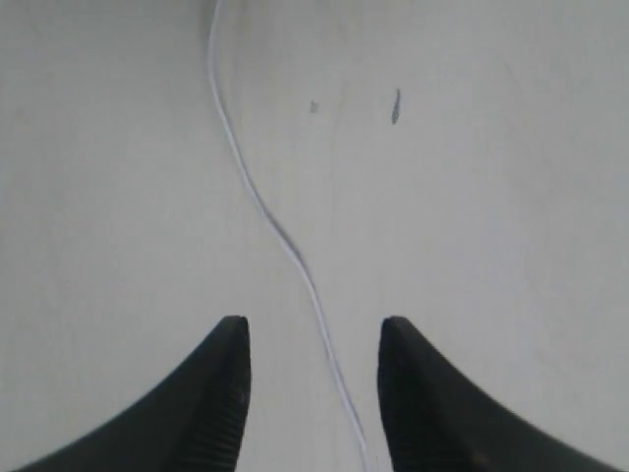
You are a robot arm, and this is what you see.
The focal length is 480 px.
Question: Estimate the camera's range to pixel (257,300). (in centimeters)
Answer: Approximately 18.3 centimetres.

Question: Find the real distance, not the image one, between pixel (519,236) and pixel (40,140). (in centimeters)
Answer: Approximately 18.4 centimetres.

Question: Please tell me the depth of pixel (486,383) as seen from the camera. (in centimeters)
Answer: Approximately 18.3 centimetres.

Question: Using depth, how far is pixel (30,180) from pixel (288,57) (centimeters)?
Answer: Approximately 10.7 centimetres.

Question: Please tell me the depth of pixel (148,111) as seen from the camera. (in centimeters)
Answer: Approximately 18.4 centimetres.

